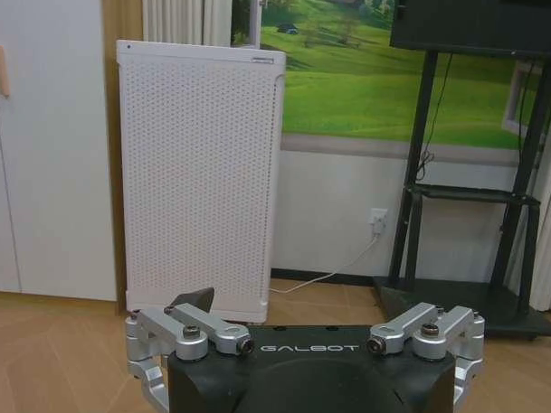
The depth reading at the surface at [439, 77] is 5.3 ft.
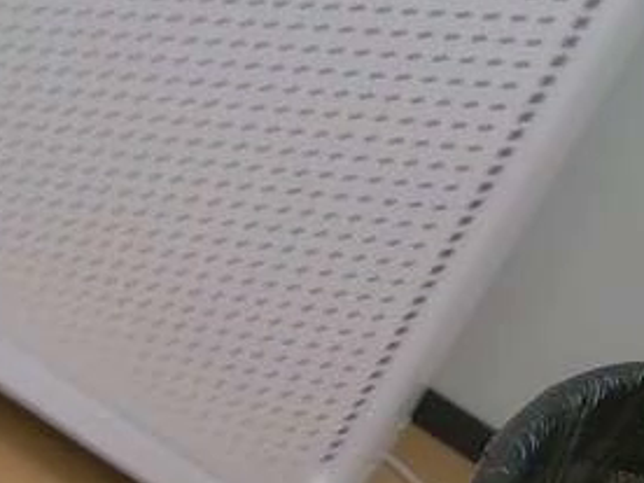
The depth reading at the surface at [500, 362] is 3.9 ft.
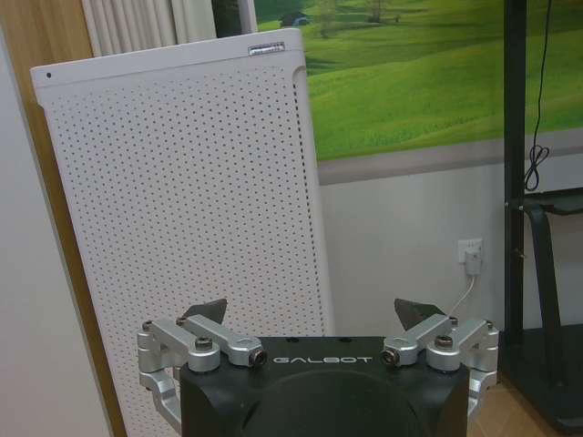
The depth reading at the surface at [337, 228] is 4.2 ft.
